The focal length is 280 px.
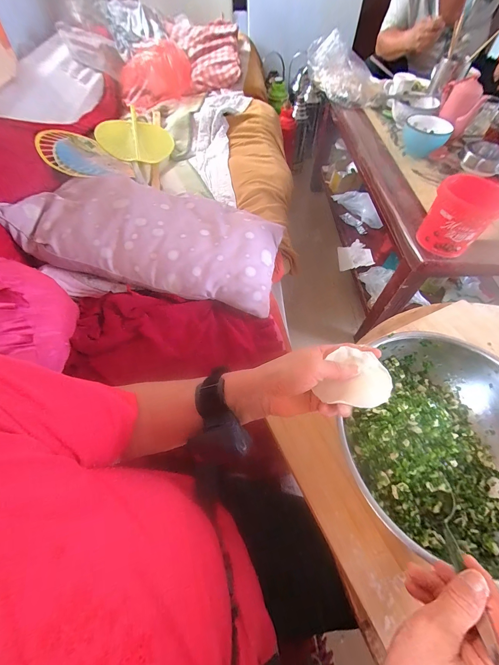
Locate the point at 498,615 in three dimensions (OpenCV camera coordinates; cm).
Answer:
(18.5, 21.1, 20.3)

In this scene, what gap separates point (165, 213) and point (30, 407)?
1.959ft

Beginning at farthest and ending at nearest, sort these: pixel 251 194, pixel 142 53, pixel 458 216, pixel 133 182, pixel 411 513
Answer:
pixel 142 53 > pixel 251 194 > pixel 133 182 > pixel 458 216 > pixel 411 513

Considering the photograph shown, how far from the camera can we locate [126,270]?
0.636 m

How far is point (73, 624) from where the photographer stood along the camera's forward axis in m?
0.163

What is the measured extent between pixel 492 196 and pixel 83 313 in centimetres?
87.9

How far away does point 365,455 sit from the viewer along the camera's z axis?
33.5cm

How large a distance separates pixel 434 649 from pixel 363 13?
2.570m

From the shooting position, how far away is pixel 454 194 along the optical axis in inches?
22.87

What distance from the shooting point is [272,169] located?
0.964m

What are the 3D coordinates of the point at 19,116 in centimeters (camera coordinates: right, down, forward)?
(-67.9, -64.0, 83.1)

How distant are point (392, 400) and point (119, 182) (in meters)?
0.838

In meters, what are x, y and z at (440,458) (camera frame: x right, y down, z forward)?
(0.241, 0.159, 0.344)

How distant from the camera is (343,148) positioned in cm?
137.3

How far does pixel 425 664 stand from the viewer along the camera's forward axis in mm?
190

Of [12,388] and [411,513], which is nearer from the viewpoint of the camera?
[12,388]

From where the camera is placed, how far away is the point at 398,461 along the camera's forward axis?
1.086 feet

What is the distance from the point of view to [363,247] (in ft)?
3.903

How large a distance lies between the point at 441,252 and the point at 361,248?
22.76 inches

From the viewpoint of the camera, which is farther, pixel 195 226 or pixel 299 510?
pixel 195 226

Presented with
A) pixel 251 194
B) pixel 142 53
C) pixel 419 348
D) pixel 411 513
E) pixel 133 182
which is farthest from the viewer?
pixel 142 53

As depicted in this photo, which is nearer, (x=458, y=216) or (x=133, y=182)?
(x=458, y=216)

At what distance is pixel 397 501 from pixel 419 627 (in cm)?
12.3
